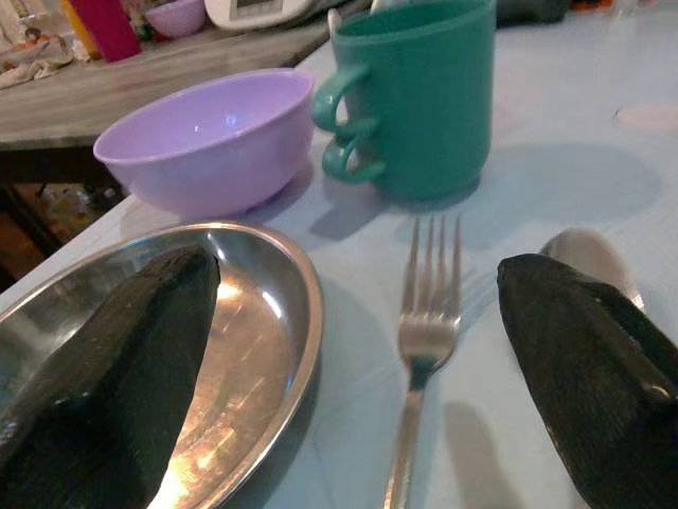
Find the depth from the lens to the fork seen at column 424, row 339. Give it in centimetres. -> 16.2 centimetres.
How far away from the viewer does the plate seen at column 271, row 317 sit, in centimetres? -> 18.5 centimetres.
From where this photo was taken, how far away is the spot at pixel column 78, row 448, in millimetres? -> 55 millimetres.
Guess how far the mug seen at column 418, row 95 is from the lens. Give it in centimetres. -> 18.2 centimetres.
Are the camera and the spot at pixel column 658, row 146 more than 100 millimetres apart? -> Yes.
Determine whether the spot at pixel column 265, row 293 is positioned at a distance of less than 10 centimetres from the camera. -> No.
